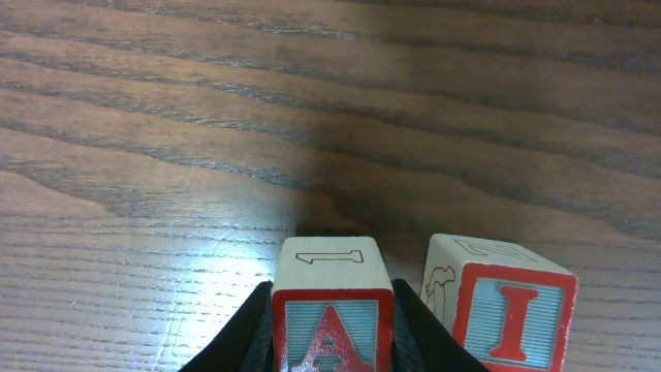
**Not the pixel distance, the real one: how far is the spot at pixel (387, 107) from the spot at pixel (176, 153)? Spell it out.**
Seven centimetres

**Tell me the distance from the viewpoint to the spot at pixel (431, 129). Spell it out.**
Eleven centimetres

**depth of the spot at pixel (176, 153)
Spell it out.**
Twelve centimetres

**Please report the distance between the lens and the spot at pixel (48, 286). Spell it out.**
Twelve centimetres

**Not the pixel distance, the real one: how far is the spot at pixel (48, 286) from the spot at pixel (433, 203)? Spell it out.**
Fourteen centimetres

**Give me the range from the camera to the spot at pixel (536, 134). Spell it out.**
Eleven centimetres

